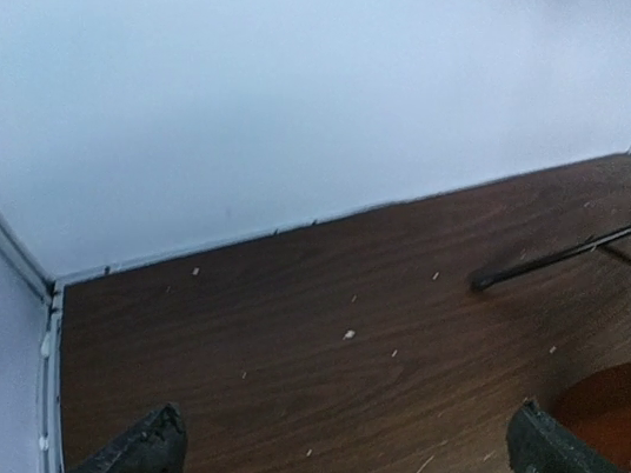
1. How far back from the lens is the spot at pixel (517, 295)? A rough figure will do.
approx. 18 inches
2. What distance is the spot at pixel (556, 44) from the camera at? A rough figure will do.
approx. 17 inches
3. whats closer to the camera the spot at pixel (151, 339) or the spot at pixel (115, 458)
the spot at pixel (115, 458)
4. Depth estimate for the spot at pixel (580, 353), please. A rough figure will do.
approx. 16 inches
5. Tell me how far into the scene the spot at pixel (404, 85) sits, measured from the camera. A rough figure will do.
approx. 17 inches
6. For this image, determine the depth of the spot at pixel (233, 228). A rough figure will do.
approx. 21 inches
